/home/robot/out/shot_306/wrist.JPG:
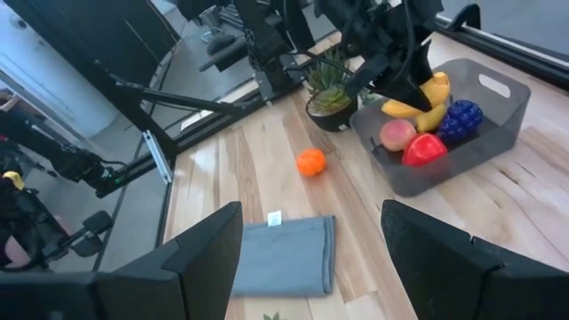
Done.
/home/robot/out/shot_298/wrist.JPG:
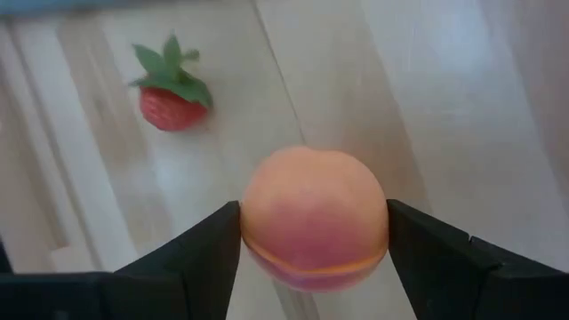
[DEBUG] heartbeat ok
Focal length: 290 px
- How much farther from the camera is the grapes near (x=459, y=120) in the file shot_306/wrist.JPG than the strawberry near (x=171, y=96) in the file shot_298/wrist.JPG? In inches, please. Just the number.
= 10.9
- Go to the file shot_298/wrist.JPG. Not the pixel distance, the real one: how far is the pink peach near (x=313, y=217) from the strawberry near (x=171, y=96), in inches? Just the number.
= 3.4
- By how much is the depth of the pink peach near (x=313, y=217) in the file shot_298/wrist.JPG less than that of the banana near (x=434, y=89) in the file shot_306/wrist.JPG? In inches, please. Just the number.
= 11.0
